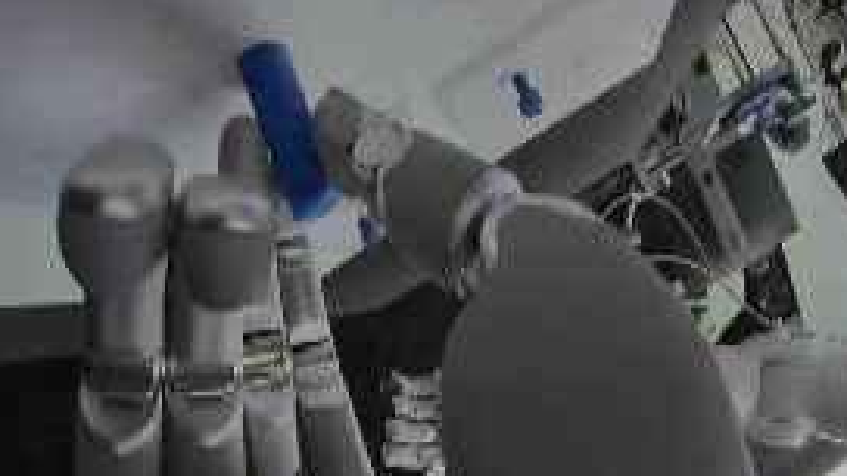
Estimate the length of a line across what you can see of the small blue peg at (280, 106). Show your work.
True size ≈ 4.8 cm
Edge pixels: (259, 42), (316, 216)
Size in the image = √((316 − 259)² + (216 − 42)²) = 183 px
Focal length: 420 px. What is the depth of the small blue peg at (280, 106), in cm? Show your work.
Distance from the camera = focal length × true size ÷ size in the image = 420 × 4.8 ÷ 183 = 11.0 cm
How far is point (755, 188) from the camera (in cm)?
106.9
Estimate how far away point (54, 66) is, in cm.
8.7
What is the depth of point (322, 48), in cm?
14.2
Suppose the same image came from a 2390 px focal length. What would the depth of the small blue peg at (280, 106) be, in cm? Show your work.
Distance from the camera = focal length × true size ÷ size in the image = 2390 × 4.8 ÷ 183 = 62.7 cm
